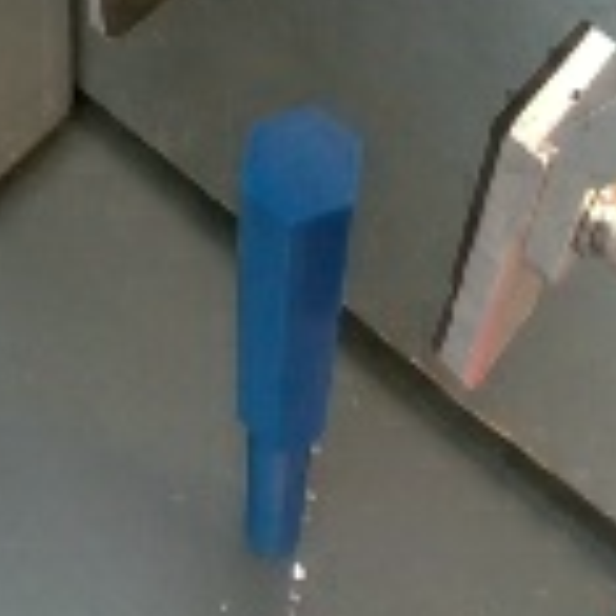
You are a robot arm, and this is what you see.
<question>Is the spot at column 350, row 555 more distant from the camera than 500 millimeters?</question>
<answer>no</answer>
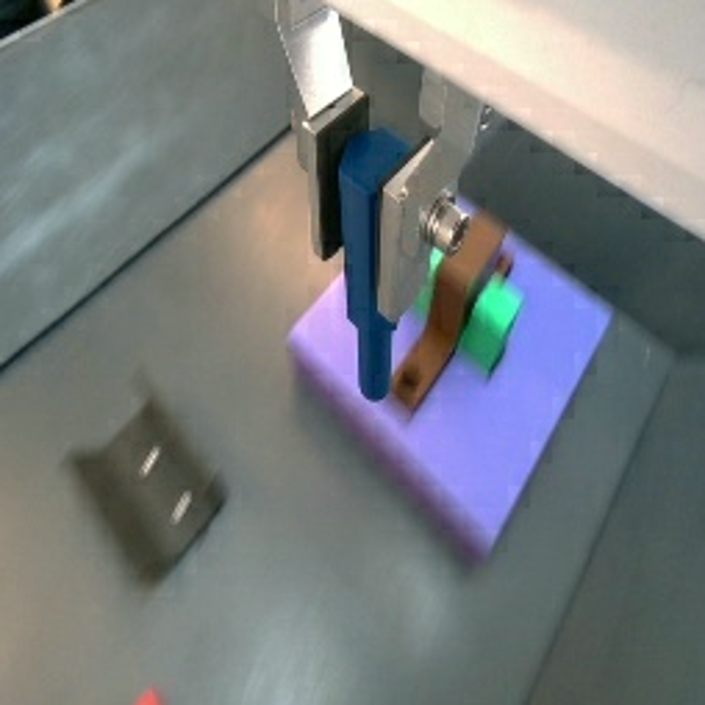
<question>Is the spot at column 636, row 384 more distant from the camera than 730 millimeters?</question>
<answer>no</answer>
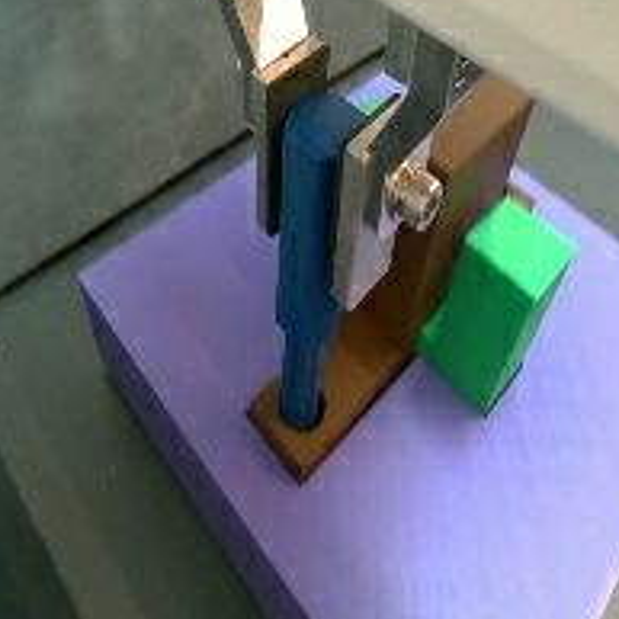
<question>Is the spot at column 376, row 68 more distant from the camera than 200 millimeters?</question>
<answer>yes</answer>
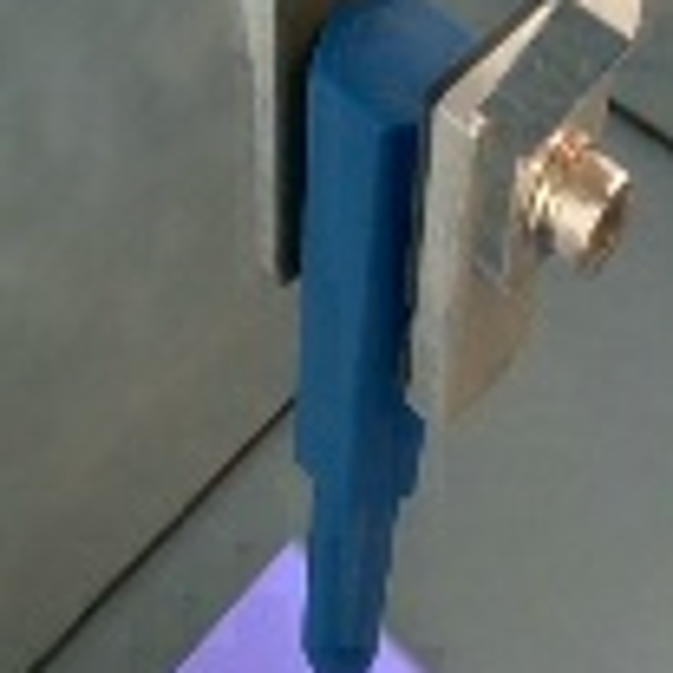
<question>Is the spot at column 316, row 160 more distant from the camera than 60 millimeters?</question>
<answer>yes</answer>
